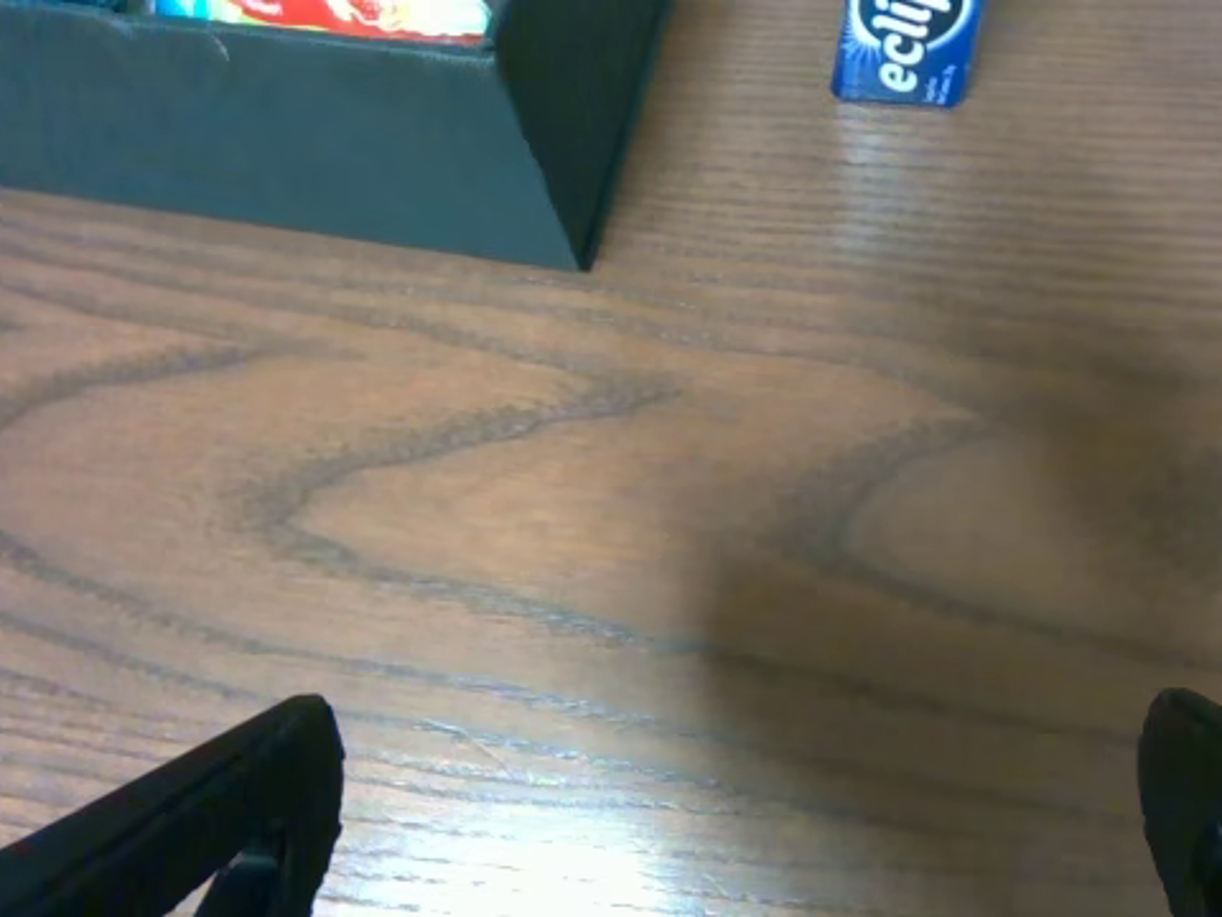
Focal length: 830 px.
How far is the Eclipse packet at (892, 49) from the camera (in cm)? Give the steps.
True span ≈ 3.6 cm
Edge pixels: (840, 46), (973, 54)
Span in pixels = √((973 - 840)² + (54 - 46)²) = 133 px
Distance = focal length · true span / span in pixels = 830 · 3.6 / 133 = 22.5 cm
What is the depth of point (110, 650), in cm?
20.2
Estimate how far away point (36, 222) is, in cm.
24.7
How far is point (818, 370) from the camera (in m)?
0.21
